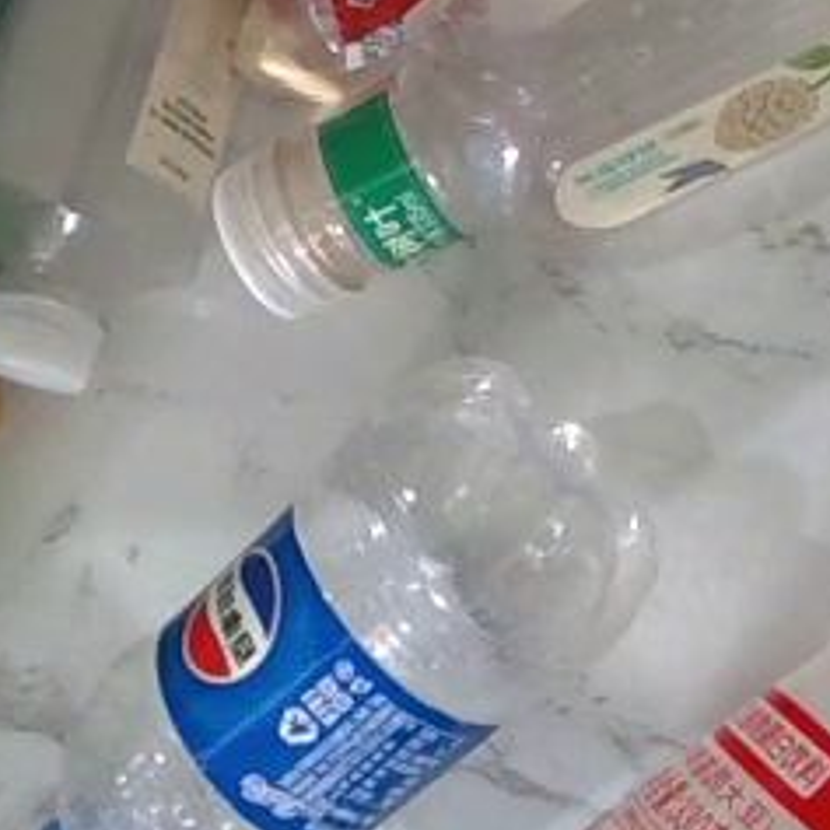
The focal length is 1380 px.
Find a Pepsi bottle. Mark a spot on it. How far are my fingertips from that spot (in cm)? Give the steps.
Where the fingertips would meet: pixel (302, 764), depth ≈ 9.3 cm
Pepsi bottle: pixel (460, 562), depth ≈ 24.1 cm
Ahead = object depth - fingertip depth = 24.1 - 9.3 = 14.8 cm
Right of the fingertips ≈ 2.9 cm
Down from the fingertips ≈ 2.2 cm
Straight-line distance = sqrt(ahead^2 + right^2 + down^2) = sqrt(14.8^2 + 2.9^2 + 2.2^2) = 15.2 cm
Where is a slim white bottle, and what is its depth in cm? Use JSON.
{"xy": [103, 113], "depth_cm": 34.6}
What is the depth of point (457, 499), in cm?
24.4
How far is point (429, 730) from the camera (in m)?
0.247
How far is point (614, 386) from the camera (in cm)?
30.0
